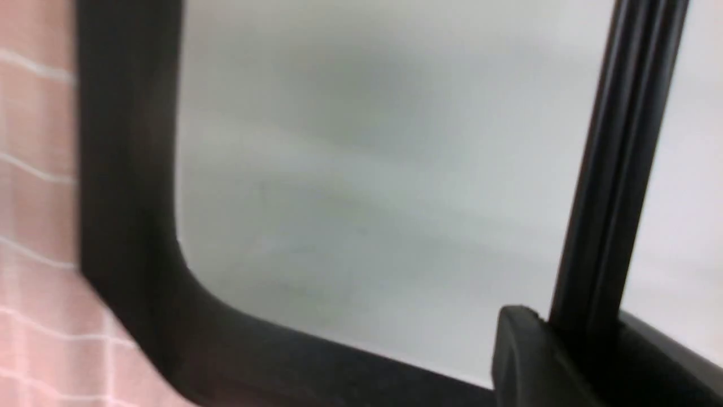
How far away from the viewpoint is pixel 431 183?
0.17 meters

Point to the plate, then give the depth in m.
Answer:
(367, 169), 0.170 m

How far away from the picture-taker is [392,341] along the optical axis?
0.662 feet

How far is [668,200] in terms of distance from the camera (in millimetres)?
162

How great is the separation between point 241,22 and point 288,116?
3.0 centimetres

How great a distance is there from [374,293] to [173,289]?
7.6cm

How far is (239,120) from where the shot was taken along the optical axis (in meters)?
0.17

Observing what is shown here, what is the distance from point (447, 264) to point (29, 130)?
0.505 ft

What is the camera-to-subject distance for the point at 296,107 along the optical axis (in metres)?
0.16

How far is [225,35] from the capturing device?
0.15 metres

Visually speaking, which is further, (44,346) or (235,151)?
(44,346)

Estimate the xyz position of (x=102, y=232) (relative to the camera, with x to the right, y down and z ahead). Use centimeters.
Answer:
(-9.9, 0.7, 18.9)

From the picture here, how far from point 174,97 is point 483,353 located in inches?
5.65

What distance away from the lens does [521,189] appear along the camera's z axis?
0.547 ft

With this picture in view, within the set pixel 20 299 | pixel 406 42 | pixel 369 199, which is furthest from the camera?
pixel 20 299

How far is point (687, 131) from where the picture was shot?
15.1 centimetres

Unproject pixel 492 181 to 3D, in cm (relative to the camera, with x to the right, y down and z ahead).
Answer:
(3.9, -1.0, 16.7)

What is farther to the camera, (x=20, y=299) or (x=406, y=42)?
(x=20, y=299)

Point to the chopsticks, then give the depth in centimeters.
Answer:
(615, 169), 8.1 centimeters
